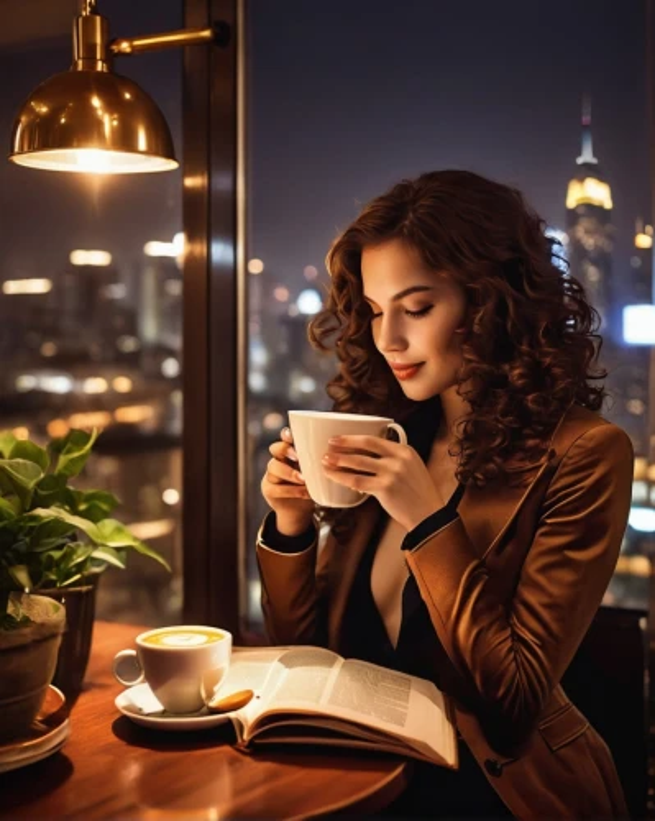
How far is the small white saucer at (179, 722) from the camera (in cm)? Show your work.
Opposite edges: (116, 695), (211, 728)
Real size ≈ 12.9 cm
Apparent size = √((211 − 116)² + (728 − 695)²) = 101 px
Focal length ≈ 930 px
Depth = focal length × real size ÷ apparent size = 930 × 12.9 ÷ 101 = 118.8 cm
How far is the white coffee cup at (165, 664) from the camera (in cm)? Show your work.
Opposite edges: (113, 664), (229, 664)
Real size ≈ 14.9 cm
Apparent size = 229 − 113 = 116 px
Depth = focal length × real size ÷ apparent size = 930 × 14.9 ÷ 116 = 119.5 cm
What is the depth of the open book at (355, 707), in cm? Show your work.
Opposite edges: (227, 689), (448, 713)
Real size ≈ 27.7 cm
Apparent size = √((448 − 227)² + (713 − 689)²) = 222 px
Depth = focal length × real size ÷ apparent size = 930 × 27.7 ÷ 222 = 116.0 cm
